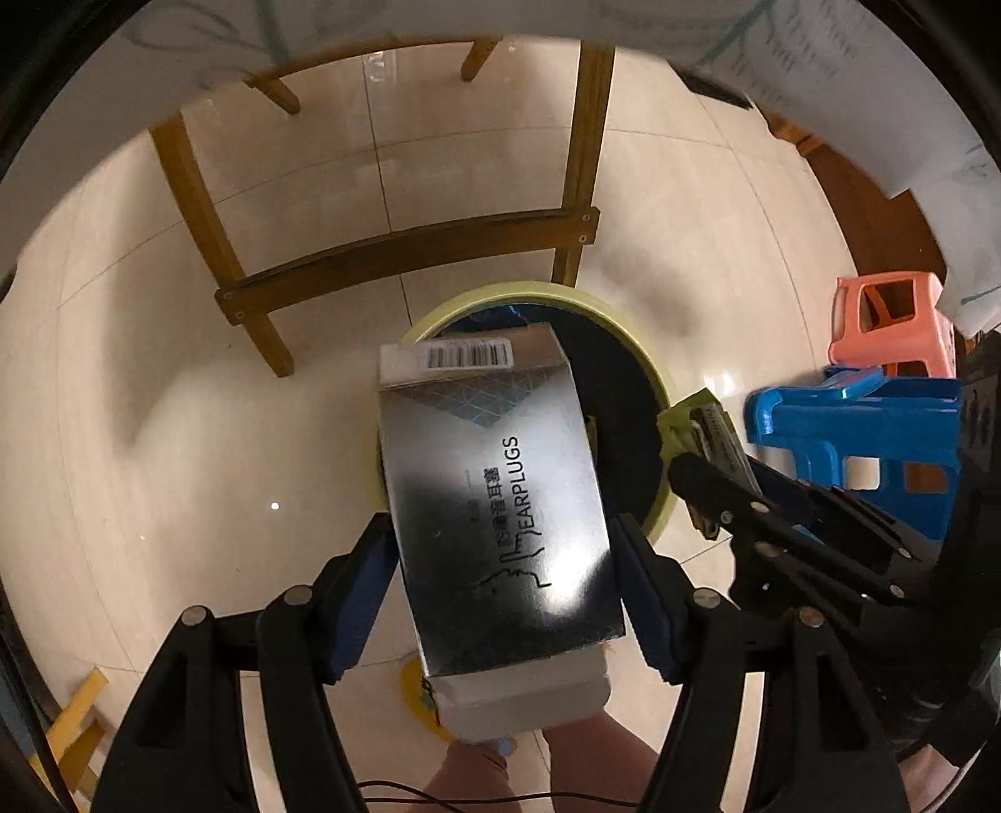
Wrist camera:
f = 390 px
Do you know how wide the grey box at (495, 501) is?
Roughly 5.6cm.
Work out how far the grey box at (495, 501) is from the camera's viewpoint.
Somewhere near 9.9cm.
